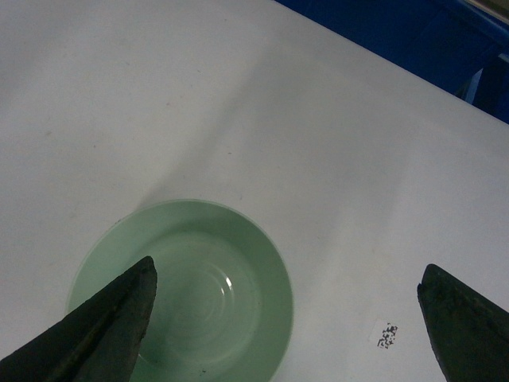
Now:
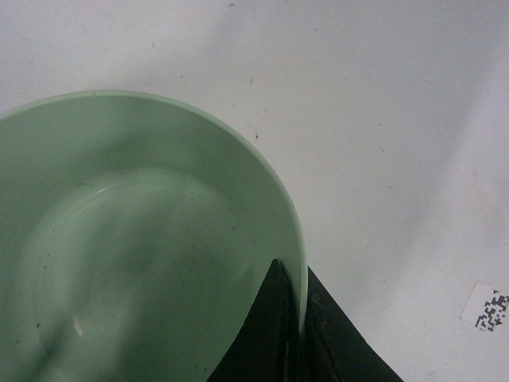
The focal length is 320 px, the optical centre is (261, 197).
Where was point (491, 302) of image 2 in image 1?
[386, 330]
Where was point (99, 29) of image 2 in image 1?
[155, 170]
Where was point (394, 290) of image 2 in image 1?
[328, 323]
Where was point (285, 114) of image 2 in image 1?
[261, 218]
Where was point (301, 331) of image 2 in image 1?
on the gripper
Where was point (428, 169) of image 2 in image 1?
[345, 248]
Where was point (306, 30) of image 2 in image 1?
[273, 169]
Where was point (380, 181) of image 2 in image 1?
[317, 256]
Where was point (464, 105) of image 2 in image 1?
[365, 210]
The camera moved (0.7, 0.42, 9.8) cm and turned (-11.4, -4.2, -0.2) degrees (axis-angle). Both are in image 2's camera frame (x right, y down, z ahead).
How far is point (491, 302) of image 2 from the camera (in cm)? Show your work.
Match in image 1: (386, 330)
Lens distortion: small
Without the rotation = (386, 330) rotated by (11.4, 4.2, 0.2) degrees = (405, 263)
Disparity in x = 405 - 491 = -86 px
Pixels from centre = 405 - 261 = 144 px
Depth = (focal length · move right - pixels from centre · move ahead) / disparity = (320 · 0.7 - 144 · 9.8) / (-86) = (224 - 1411.2) / (-86) = -1187.2 / (-86) = 13.8 cm
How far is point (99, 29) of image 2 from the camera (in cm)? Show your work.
Match in image 1: (155, 170)
Lens distortion: small
Without the rotation = (155, 170) rotated by (11.4, 4.2, 0.2) degrees = (177, 105)
Disparity in x = 177 - 99 = 78 px
Pixels from centre = 177 - 261 = -84 px
Depth = (focal length · move right - pixels from centre · move ahead) / disparity = (320 · 0.7 - (-84) · 9.8) / 78 = (224 - (-823.2)) / 78 = 1047.2 / 78 = 13.4 cm
